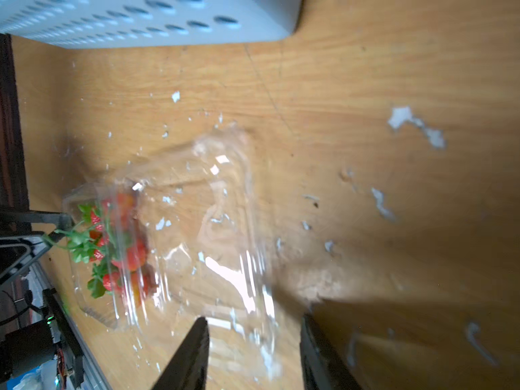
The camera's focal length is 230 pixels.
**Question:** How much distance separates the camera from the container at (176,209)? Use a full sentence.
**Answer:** The distance between the lens and the container at (176,209) is 14.6 cm.

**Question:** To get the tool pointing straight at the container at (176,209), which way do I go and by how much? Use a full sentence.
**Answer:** Lining up the fingers on the container at (176,209) means moving them 4.6 cm to the left and 1.8 cm up.

